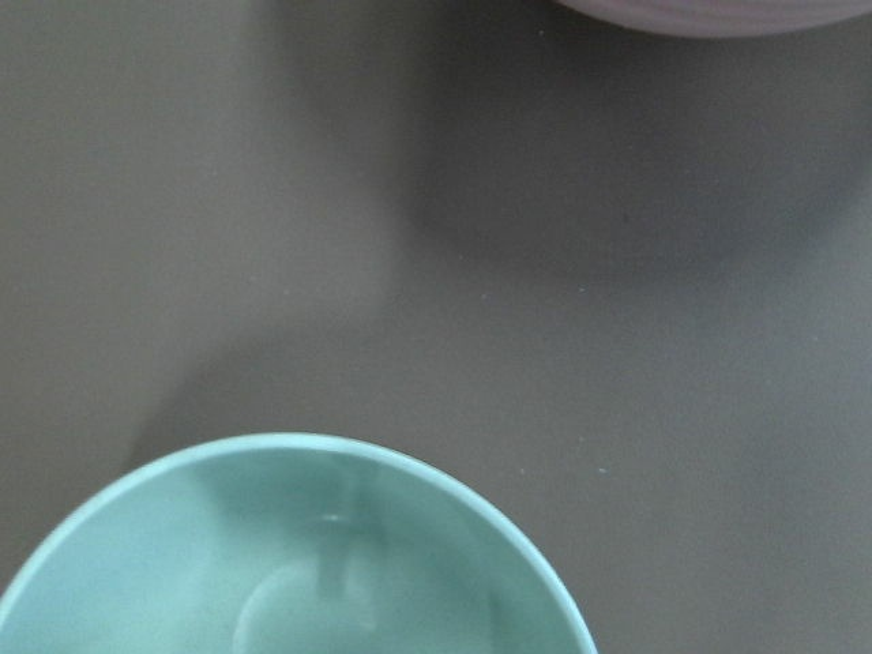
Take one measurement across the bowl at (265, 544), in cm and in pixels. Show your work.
Physical size ≈ 10.8 cm
Edge pixels: (42, 544), (530, 544)
Size in pixels = 530 − 42 = 488 px
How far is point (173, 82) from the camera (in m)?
0.193
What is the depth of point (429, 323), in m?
0.188
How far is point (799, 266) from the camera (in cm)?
19.0
